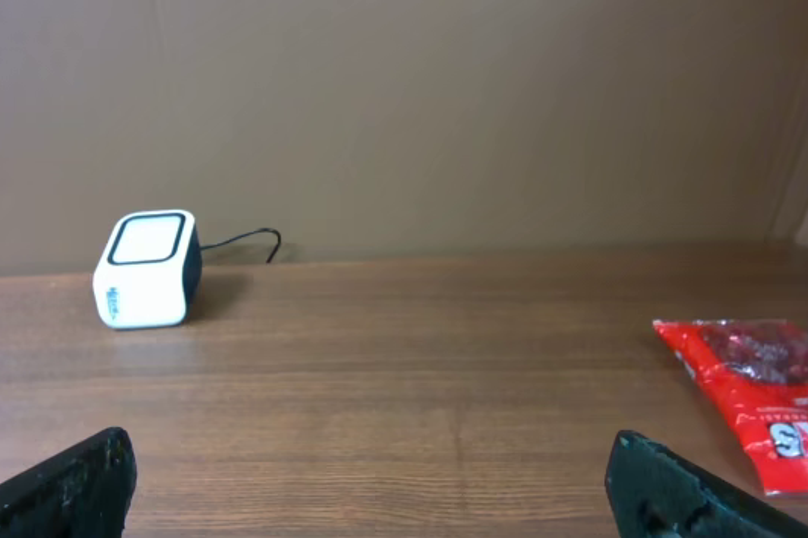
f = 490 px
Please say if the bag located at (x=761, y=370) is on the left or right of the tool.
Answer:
Right, judging by the image.
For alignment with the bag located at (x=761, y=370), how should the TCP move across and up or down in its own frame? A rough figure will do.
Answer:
Move 11 inches to the right and 5 inches down.
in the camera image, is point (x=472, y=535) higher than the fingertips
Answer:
No.
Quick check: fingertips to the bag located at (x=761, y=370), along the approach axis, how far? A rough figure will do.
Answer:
Approximately 9 inches.
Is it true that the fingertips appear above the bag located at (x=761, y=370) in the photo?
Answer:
No.
